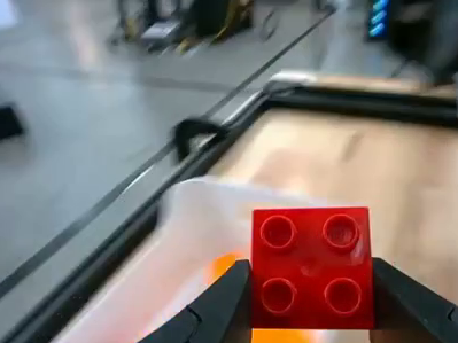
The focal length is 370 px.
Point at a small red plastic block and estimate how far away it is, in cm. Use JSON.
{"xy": [315, 266], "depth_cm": 9.4}
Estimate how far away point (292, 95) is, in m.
0.560
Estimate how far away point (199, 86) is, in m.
3.068
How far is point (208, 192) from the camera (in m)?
0.269
